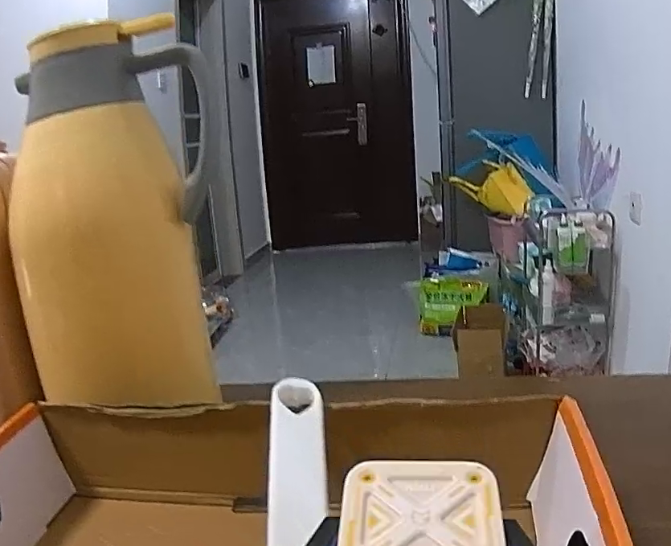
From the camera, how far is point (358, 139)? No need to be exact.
450 centimeters from the camera.
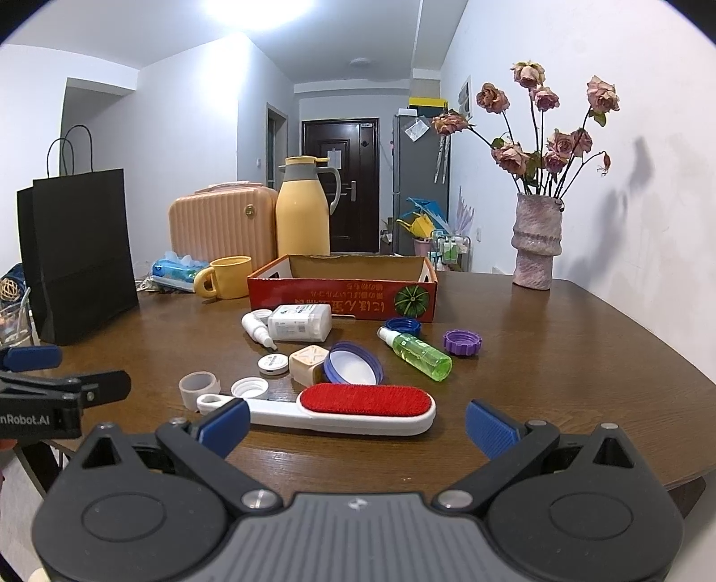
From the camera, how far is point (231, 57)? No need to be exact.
225 centimeters from the camera.
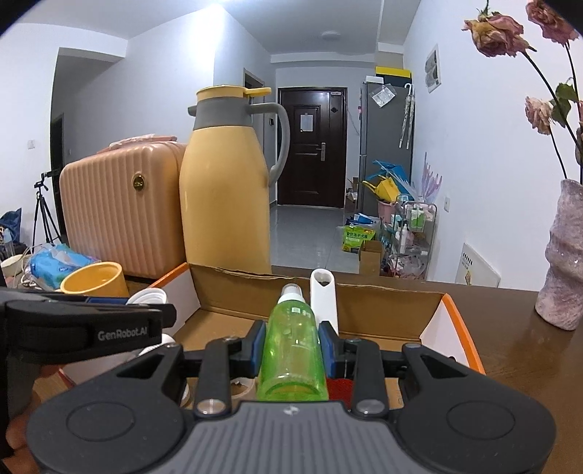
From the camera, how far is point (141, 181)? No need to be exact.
35 centimeters from the camera.
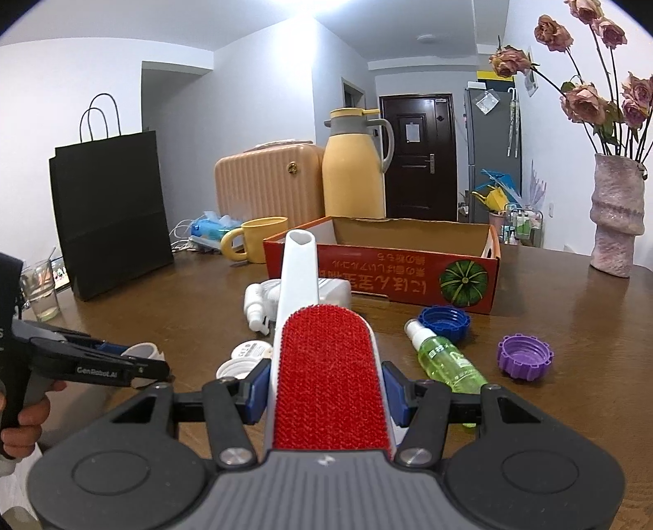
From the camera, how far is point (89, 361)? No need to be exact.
16 centimeters from the camera.
